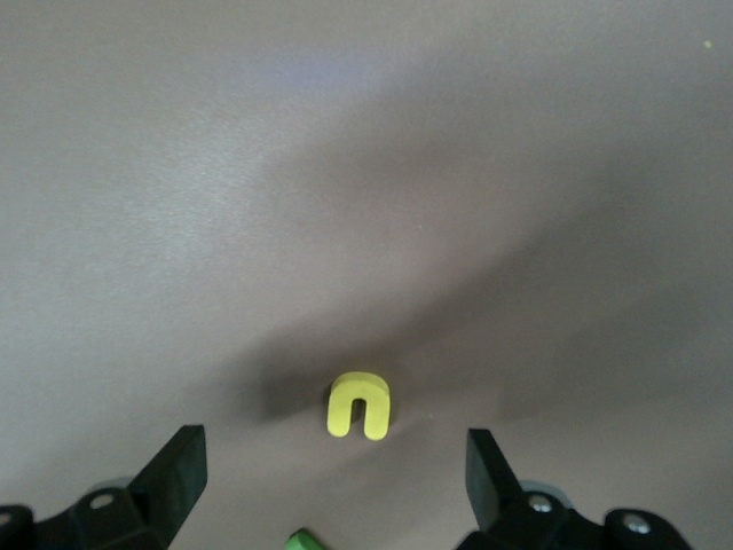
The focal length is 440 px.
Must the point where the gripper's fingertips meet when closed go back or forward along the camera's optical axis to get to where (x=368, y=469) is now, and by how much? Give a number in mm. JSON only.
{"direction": "forward", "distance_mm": 19}

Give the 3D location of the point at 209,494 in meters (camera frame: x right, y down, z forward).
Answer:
(-0.068, 0.093, 0.187)

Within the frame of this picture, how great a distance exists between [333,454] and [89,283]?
0.12 meters

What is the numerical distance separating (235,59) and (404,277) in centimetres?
9.4

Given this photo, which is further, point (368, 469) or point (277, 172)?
point (368, 469)

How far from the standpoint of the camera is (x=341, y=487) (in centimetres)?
18.5

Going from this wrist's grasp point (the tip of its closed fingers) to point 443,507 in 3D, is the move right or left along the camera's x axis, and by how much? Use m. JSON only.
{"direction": "right", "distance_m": 0.042}

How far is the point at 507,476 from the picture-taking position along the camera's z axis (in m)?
0.12

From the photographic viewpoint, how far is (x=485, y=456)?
4.98 inches

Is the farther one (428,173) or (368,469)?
(368,469)

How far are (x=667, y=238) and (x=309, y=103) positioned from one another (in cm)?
13.5

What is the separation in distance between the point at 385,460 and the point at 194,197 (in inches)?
4.99

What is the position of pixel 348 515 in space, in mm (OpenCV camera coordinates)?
(-9, 102, 189)

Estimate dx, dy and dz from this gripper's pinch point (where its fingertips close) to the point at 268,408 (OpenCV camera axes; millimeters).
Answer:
(-30, -7, 13)

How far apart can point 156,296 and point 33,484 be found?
4.14 inches

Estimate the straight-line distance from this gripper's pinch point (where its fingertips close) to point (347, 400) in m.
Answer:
0.01

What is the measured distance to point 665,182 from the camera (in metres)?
0.15

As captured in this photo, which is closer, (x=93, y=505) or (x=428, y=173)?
(x=93, y=505)

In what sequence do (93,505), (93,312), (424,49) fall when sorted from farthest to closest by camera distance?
1. (93,312)
2. (424,49)
3. (93,505)

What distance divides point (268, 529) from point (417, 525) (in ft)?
0.21

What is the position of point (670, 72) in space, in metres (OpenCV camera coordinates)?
(0.099, -0.067, 0.145)

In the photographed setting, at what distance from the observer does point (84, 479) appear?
0.19 metres

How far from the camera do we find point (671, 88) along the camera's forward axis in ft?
0.48

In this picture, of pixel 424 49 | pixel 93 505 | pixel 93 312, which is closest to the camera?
pixel 93 505

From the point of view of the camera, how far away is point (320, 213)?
0.16 metres

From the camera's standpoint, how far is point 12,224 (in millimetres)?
162

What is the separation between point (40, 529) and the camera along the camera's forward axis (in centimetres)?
10.2
